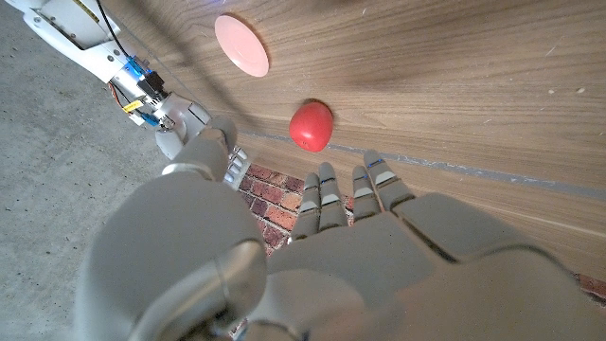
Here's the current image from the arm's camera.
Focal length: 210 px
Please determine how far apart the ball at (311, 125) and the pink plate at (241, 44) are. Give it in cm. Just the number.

16.2

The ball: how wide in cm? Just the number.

7.1

